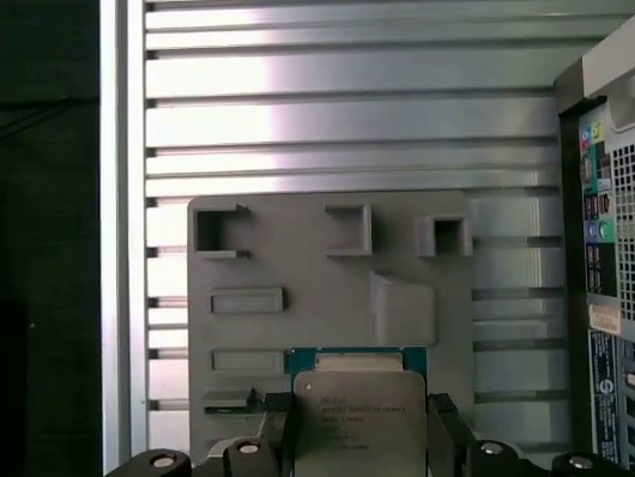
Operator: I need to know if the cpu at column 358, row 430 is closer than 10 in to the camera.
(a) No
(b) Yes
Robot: (b)
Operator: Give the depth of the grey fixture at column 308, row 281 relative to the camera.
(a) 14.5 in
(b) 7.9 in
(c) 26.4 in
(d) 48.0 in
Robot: (a)
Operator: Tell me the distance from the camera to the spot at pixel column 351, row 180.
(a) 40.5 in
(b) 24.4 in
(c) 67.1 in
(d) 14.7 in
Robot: (d)
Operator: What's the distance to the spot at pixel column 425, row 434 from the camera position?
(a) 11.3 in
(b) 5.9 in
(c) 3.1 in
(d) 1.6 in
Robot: (b)
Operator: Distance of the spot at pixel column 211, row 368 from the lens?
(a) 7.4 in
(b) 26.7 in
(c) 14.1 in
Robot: (c)
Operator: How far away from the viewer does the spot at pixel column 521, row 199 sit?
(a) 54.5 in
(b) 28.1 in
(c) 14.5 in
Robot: (c)
